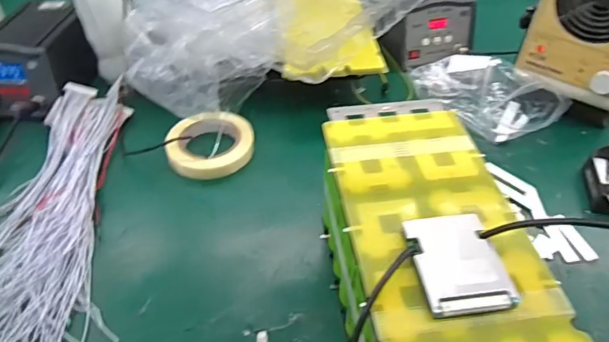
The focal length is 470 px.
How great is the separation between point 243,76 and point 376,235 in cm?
36.8

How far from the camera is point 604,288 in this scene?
498mm

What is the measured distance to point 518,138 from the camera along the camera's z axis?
0.653m

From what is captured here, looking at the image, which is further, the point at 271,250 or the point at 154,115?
the point at 154,115

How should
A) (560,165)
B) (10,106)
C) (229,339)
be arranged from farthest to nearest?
(10,106), (560,165), (229,339)

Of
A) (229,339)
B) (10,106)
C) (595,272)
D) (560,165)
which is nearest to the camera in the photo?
(229,339)

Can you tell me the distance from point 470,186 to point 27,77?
63.2cm

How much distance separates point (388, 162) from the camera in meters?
0.434

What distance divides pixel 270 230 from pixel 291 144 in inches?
6.31

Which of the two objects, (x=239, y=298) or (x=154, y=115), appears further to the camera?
(x=154, y=115)

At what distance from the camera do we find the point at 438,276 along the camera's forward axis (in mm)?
332

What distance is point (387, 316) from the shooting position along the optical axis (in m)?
0.324

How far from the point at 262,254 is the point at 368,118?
19.3cm

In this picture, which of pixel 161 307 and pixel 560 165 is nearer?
pixel 161 307

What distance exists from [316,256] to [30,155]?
445 mm

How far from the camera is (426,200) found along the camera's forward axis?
1.311ft

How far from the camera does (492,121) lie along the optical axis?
0.662 m

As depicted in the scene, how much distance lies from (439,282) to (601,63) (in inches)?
18.27

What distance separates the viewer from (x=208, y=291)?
19.45 inches

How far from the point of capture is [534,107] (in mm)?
687

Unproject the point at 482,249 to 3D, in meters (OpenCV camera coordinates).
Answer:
(0.132, 0.059, 0.350)

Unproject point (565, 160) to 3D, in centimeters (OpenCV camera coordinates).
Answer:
(35.4, -1.5, 63.5)

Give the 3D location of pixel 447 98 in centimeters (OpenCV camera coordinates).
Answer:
(21.8, -11.0, 71.3)
